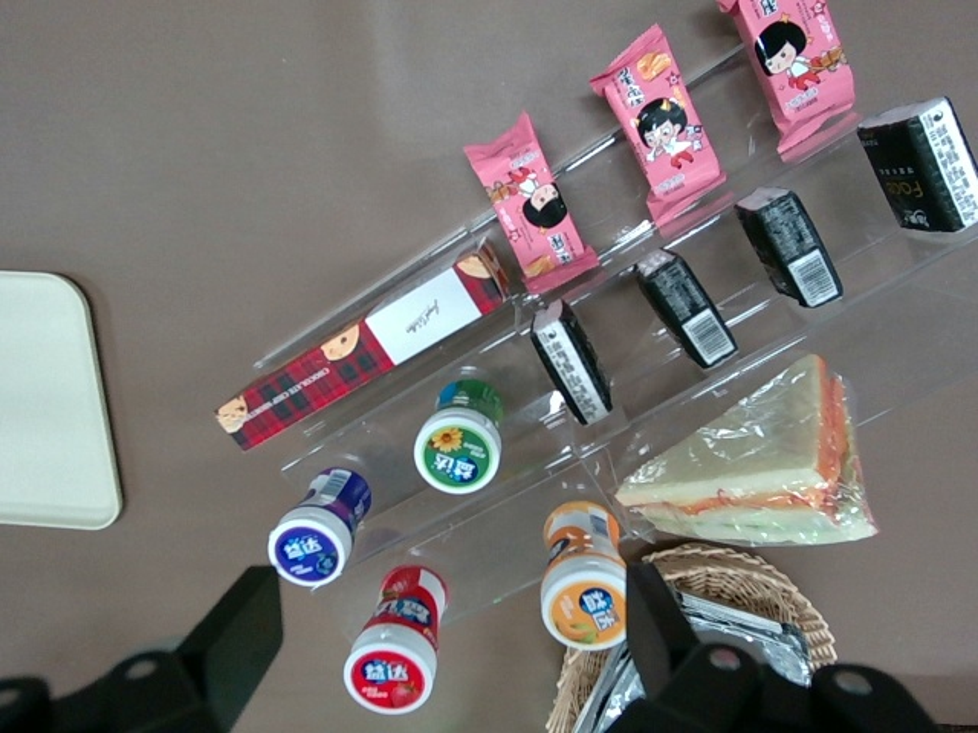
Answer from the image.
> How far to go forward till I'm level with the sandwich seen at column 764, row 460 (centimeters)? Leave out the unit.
14.4
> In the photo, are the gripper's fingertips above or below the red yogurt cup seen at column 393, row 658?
above
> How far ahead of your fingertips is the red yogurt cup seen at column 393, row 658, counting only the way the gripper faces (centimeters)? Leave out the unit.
18.1
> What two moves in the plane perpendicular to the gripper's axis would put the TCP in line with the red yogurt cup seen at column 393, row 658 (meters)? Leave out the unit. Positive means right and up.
[-0.053, -0.147]
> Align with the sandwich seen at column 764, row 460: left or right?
right
